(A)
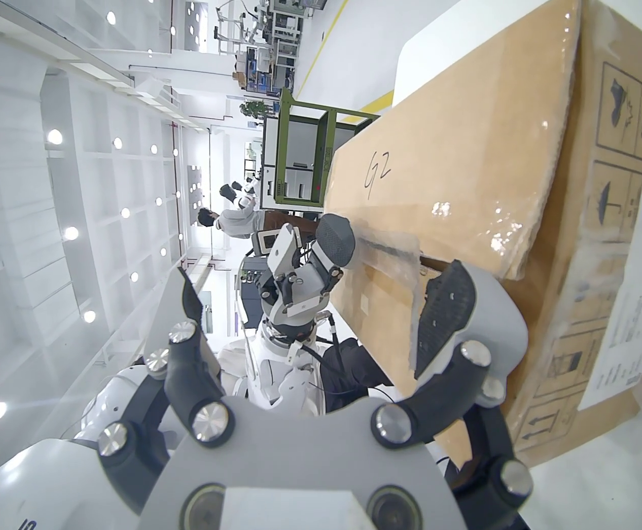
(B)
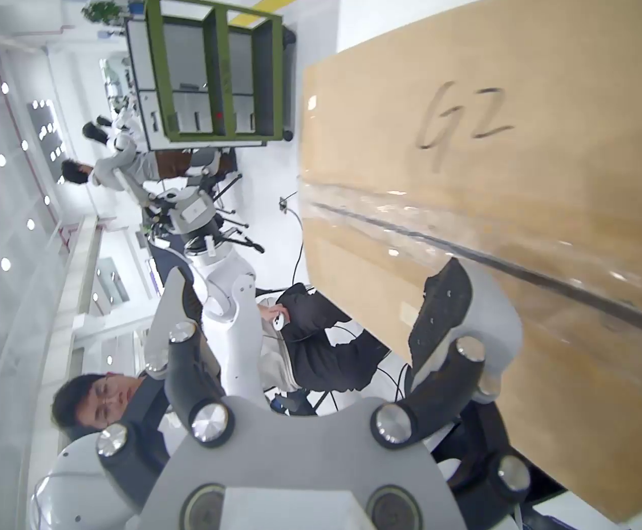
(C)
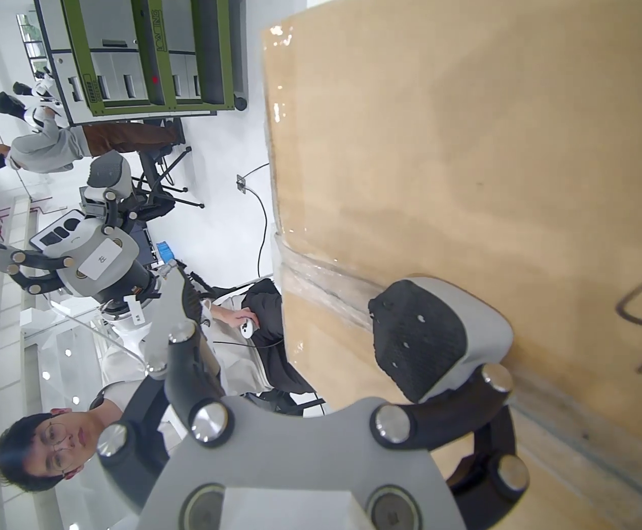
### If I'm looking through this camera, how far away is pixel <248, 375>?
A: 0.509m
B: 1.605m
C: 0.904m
C

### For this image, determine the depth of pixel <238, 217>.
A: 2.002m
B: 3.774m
A

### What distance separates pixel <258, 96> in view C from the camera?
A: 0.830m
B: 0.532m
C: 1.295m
C

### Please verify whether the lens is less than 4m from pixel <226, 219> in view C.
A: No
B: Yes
B

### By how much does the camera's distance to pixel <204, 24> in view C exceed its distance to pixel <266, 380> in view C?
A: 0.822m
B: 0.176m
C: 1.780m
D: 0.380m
B

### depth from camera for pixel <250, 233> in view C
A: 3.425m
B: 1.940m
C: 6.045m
B

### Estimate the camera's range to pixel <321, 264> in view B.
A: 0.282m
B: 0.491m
A

